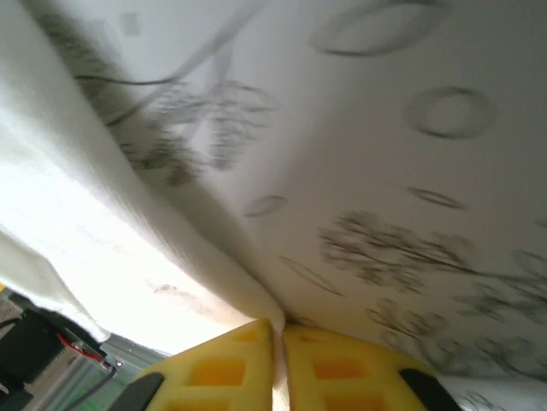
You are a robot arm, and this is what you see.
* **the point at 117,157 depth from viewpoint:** 6.5 centimetres
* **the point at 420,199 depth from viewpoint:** 4.1 centimetres
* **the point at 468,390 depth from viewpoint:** 6.8 centimetres
